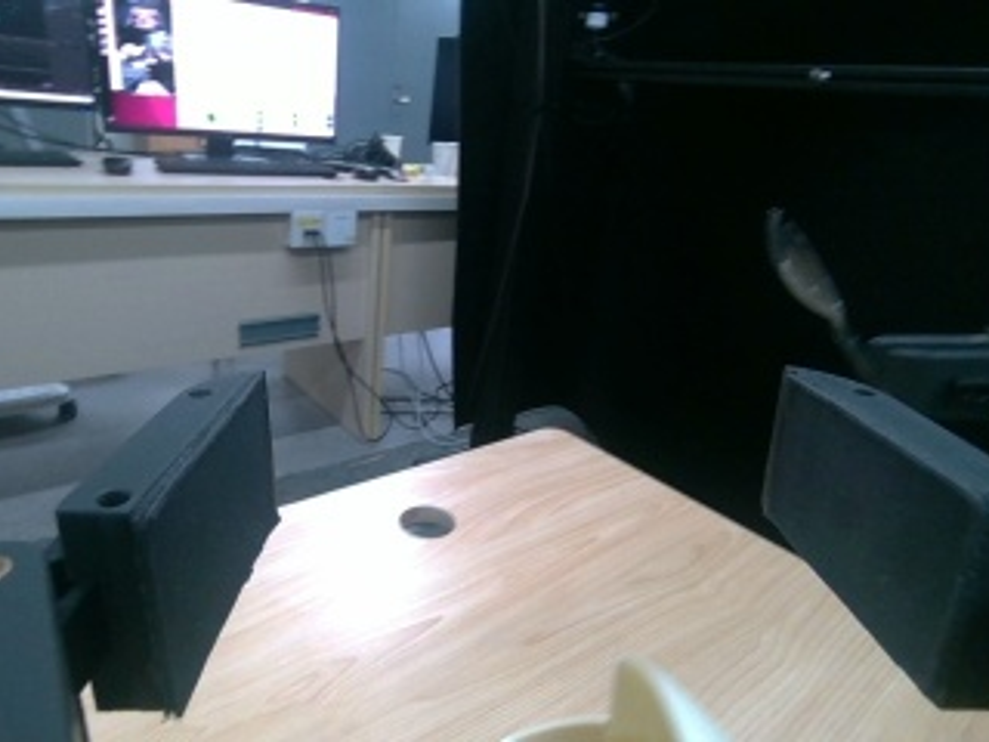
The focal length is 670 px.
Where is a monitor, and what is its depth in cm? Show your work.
Position in the image: (217, 69)
Opposite edges: (103, 78), (335, 78)
Size in the image = 335 - 103 = 232 px
Actual size ≈ 58.0 cm
Distance = focal length · actual size / size in the image = 670 · 58.0 / 232 = 167.5 cm
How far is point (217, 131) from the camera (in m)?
1.721
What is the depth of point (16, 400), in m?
1.720
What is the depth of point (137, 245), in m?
1.385
